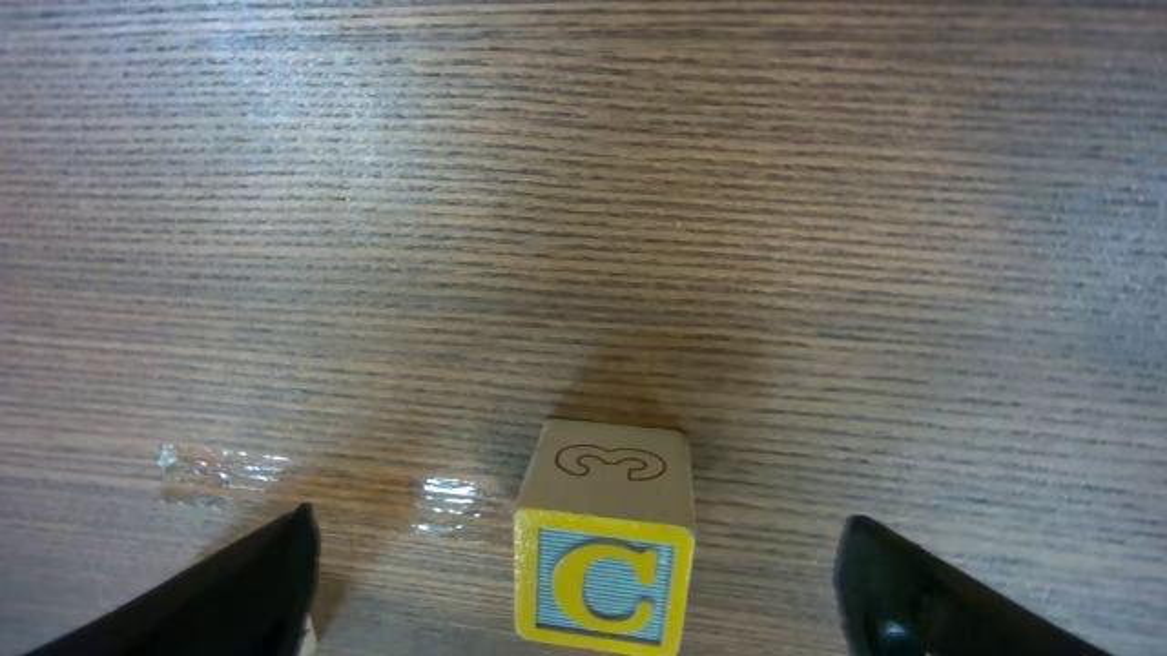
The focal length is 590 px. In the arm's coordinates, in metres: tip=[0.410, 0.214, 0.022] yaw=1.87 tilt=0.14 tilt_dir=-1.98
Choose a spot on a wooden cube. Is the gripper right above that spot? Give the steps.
Wooden cube: pixel (606, 498)
Spot straight below the gripper: (577, 540)
Offset right in the picture ≈ 0.005 m
Offset up in the picture ≈ 0.005 m
Picture right, in the arm's axes = (cos(yaw), sin(yaw)) = (cos(1.87), sin(1.87)) = (-0.295, 0.956)
Picture up, in the arm's axes = (-sin(yaw), cos(yaw)) = (-0.956, -0.295)
Move = offset right × picture right + offset up × picture up = 0.005 × (-0.295, 0.956) + 0.005 × (-0.956, -0.295) = (-0.006, 0.003) m
Goal = tip + move = (0.410, 0.214) + (-0.006, 0.003) = (0.404, 0.217) m
Distance to move = √((-0.006)² + 0.003²) = 0.007 m
Lined up (within 0.02 m)? 0.007 < 0.02, so yes
